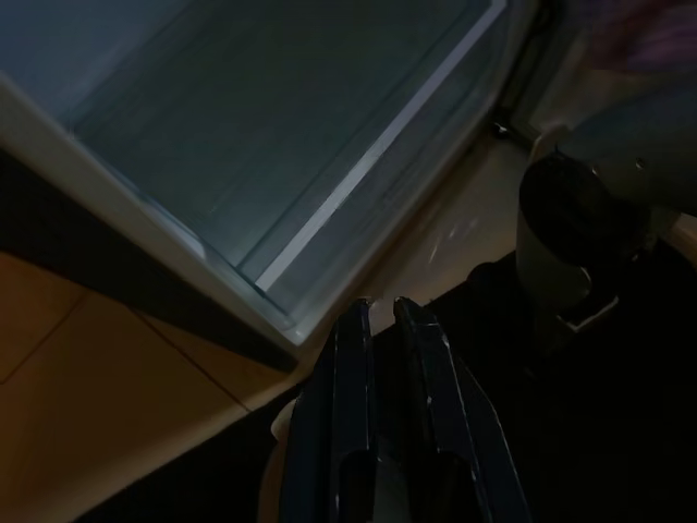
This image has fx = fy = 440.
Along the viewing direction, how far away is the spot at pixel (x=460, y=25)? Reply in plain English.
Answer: Approximately 16.4 in.
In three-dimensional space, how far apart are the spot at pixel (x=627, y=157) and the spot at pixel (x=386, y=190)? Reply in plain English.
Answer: Best guess: 11.5 in.
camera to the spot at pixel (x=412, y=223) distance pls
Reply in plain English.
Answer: Depth: 25.1 in.
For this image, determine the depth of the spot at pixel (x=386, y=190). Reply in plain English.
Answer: I'd estimate 20.6 in.
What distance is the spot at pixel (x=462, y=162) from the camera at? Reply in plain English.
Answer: The depth is 26.1 in.
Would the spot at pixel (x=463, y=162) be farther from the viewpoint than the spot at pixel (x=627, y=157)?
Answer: Yep
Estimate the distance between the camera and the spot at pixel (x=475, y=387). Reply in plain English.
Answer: Estimated at 3.0 in.
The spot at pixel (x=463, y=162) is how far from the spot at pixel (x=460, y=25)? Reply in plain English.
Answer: ~10.5 in
